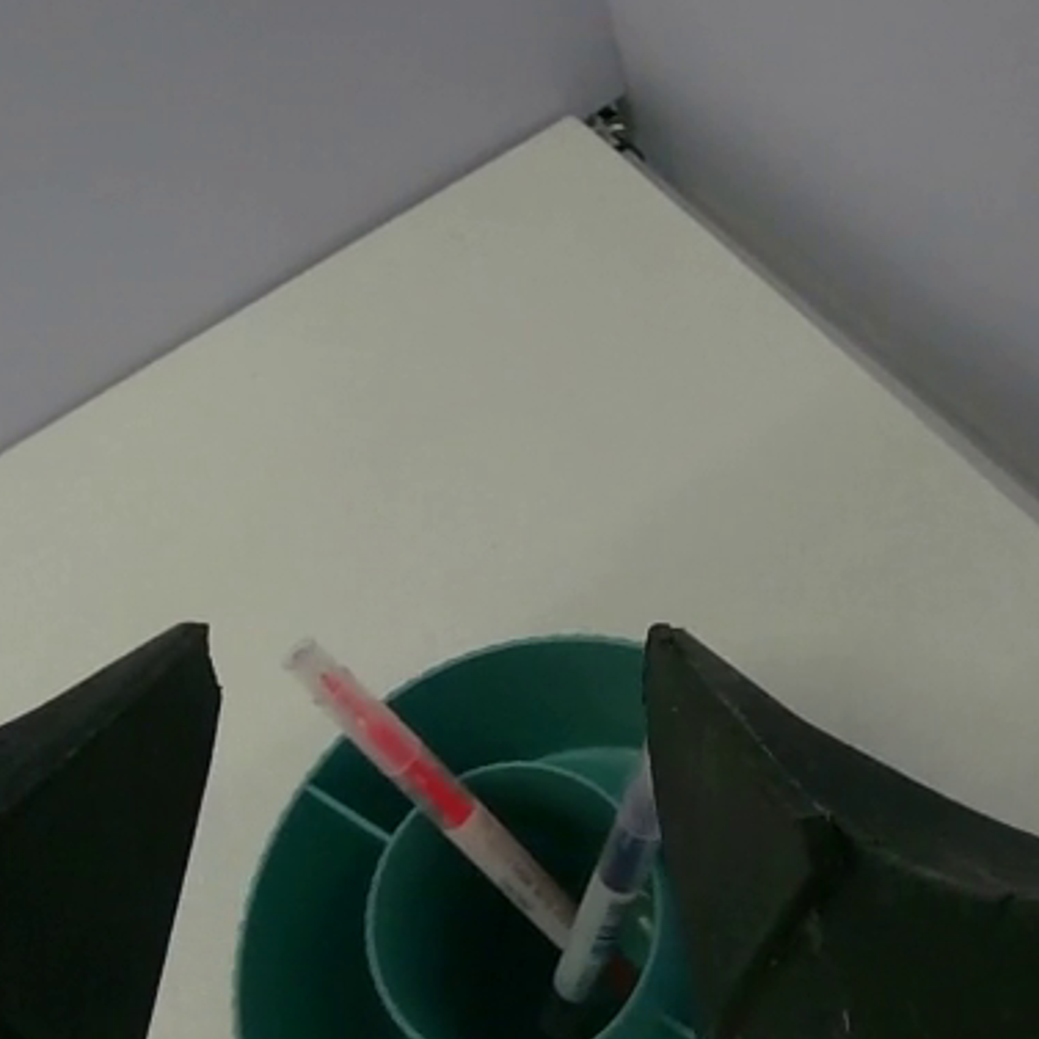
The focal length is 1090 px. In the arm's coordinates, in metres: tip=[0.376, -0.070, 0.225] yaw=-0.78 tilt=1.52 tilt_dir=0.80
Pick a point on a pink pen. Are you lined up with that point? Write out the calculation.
Pink pen: pixel (417, 773)
Going straight down, the gripper lands at: (585, 863)
Gap right in the picture ≈ -0.032 m
Gap up in the picture ≈ 0.019 m
Picture right, in the arm's axes = (cos(yaw), sin(yaw)) = (cos(-0.78), sin(-0.78)) = (0.711, -0.703)
Picture up, in the arm's axes = (-sin(yaw), cos(yaw)) = (0.703, 0.711)
Move = gap right × picture right + gap up × picture up = -0.032 × (0.711, -0.703) + 0.019 × (0.703, 0.711) = (-0.009, 0.036) m
Target = tip + move = (0.376, -0.070) + (-0.009, 0.036) = (0.367, -0.034) m
Distance to move = √((-0.009)² + 0.036²) = 0.037 m
Lined up (within 0.02 m)? 0.037 ≥ 0.02, so no
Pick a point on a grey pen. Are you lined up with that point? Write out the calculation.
Grey pen: pixel (610, 897)
Going straight down, the gripper lands at: (585, 863)
Gap right in the picture ≈ 0.004 m
Gap up in the picture ≈ -0.006 m
Picture right, in the arm's axes = (cos(yaw), sin(yaw)) = (cos(-0.78), sin(-0.78)) = (0.711, -0.703)
Picture up, in the arm's axes = (-sin(yaw), cos(yaw)) = (0.703, 0.711)
Move = gap right × picture right + gap up × picture up = 0.004 × (0.711, -0.703) + (-0.006) × (0.703, 0.711) = (-0.001, -0.007) m
Target = tip + move = (0.376, -0.070) + (-0.001, -0.007) = (0.375, -0.077) m
Distance to move = √((-0.001)² + (-0.007)²) = 0.007 m
Lined up (within 0.02 m)? 0.007 < 0.02, so yes
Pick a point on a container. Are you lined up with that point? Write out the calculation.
Container: pixel (285, 927)
Going straight down, the gripper lands at: (585, 863)
Gap right in the picture ≈ -0.088 m
Gap up in the picture ≈ 0.007 m, ignoring height (the point only appears below the landing spot because of the viewpoint)
Picture right, in the arm's axes = (cos(yaw), sin(yaw)) = (cos(-0.78), sin(-0.78)) = (0.711, -0.703)
Picture up, in the arm's axes = (-sin(yaw), cos(yaw)) = (0.703, 0.711)
Move = gap right × picture right + gap up × picture up = -0.088 × (0.711, -0.703) + 0.007 × (0.703, 0.711) = (-0.058, 0.067) m
Target = tip + move = (0.376, -0.070) + (-0.058, 0.067) = (0.318, -0.003) m
Distance to move = √((-0.058)² + 0.067²) = 0.089 m
Lined up (within 0.02 m)? 0.089 ≥ 0.02, so no
